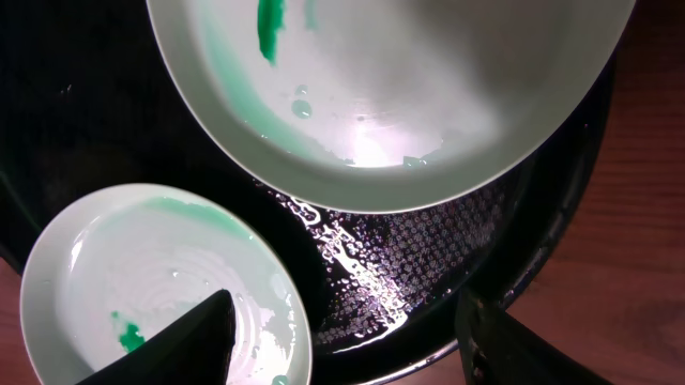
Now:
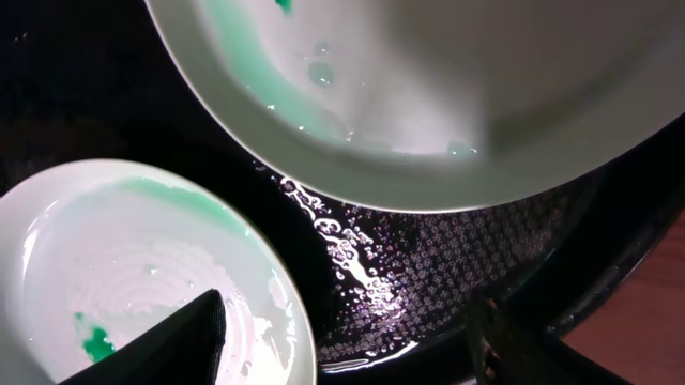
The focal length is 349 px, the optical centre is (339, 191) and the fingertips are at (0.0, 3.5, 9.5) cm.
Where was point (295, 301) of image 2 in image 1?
[293, 293]
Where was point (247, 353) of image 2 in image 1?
[256, 339]
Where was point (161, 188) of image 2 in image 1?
[179, 205]
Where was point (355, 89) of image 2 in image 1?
[329, 119]
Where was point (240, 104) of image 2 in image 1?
[240, 135]
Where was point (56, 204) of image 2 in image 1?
[95, 222]
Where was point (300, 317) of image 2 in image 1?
[297, 306]
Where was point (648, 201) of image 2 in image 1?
[557, 195]
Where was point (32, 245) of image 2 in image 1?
[76, 256]
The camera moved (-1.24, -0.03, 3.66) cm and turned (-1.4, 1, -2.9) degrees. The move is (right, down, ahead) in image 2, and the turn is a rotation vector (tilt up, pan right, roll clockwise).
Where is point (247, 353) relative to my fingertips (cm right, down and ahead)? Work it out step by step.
Same point in image 1: (256, 339)
Lens distortion: small
With the camera's turn undone = (256, 339) rotated by (1.4, -1, 2.9) degrees = (243, 325)
Disparity in y = 325 - 353 = -28 px
Pixels from centre = 325 - 191 = 134 px
Depth = (focal length * move down - pixels from centre * move ahead) / disparity = (349 * (-0.03) - 134 * 3.66) / (-28) = (-10.47 - 490.44) / (-28) = -500.91 / (-28) = 17.9 cm
Right of the camera = (x - centre x) * depth / focal length = (247 - 339) * 17.9 / 349 = -4.7 cm
Down from the camera = (y - centre y) * depth / focal length = (353 - 191) * 17.9 / 349 = 8.3 cm
From the fingertips = (right, down, depth) - fingertips = (-4.7, 8.3, 17.9) - (0.0, 3.5, 9.5) = (-4.7, 4.8, 8.4) cm
If I closed now, would that point be between the fingertips? no
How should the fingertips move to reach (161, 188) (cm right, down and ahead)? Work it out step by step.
Same point in image 1: (179, 205)
Lens distortion: small, but the shift is too small to rely on once the turn is undone
Estimated depth: about 16.5 cm
Right of the camera = (x - centre x) * depth / focal length = (161 - 339) * 16.5 / 349 = -8.4 cm
Down from the camera = (y - centre y) * depth / focal length = (188 - 191) * 16.5 / 349 = -0.1 cm
From the fingertips = (right, down, depth) - fingertips = (-8.4, -0.1, 16.5) - (0.0, 3.5, 9.5) = (-8.4, -3.6, 7.0) cm
If I closed now, would that point be between the fingertips? no
